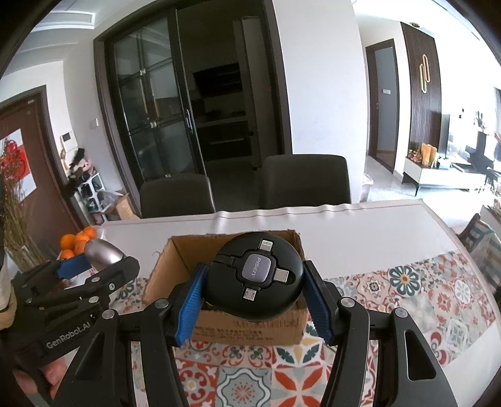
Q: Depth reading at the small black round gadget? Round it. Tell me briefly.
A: In camera coordinates, the small black round gadget has a depth of 0.09 m.
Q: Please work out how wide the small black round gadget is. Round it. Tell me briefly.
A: The real-world width of the small black round gadget is close to 0.05 m.
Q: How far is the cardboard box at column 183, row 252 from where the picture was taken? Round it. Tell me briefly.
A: Looking through the camera, the cardboard box at column 183, row 252 is about 0.36 m away.
